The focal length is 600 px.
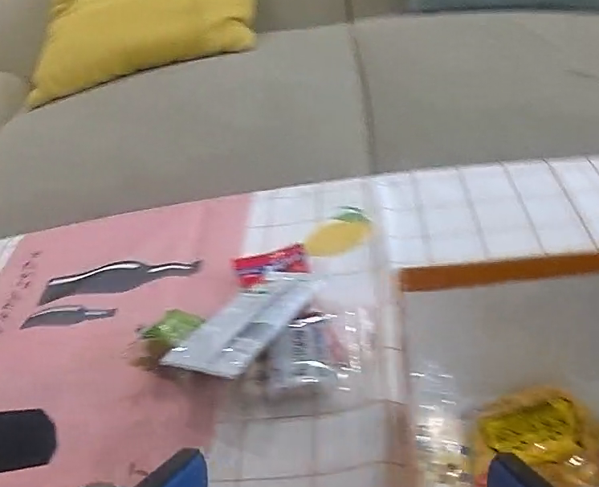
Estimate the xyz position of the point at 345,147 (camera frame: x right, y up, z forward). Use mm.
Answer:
(55, 118, 732)

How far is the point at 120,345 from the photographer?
1.620ft

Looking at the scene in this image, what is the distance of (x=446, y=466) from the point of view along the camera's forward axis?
0.797 feet

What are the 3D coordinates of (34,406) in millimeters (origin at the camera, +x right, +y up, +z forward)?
(-222, -128, 452)

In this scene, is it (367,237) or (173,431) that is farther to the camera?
(367,237)

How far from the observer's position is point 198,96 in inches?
35.44

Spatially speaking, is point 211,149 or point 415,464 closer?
point 415,464

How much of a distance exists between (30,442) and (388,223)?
43.8 centimetres

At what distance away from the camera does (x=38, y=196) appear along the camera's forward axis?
778mm

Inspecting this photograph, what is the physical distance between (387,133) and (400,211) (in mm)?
197

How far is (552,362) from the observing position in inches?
14.04

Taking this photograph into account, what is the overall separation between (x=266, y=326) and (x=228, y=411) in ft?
0.22

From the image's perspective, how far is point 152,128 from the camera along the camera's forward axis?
33.34 inches

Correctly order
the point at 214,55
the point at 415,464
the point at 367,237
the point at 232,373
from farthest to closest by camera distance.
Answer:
the point at 214,55 → the point at 367,237 → the point at 232,373 → the point at 415,464

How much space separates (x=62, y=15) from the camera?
3.694ft

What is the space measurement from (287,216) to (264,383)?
0.23 metres

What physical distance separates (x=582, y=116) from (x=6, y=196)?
2.583 ft

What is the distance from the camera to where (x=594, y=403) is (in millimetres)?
356

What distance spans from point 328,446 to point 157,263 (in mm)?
282

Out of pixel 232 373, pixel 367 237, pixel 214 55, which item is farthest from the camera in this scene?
pixel 214 55

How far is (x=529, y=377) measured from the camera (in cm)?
36.5

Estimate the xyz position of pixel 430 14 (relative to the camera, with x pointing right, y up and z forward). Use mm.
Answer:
(247, 456, 1106)

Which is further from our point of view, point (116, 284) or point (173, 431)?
point (116, 284)
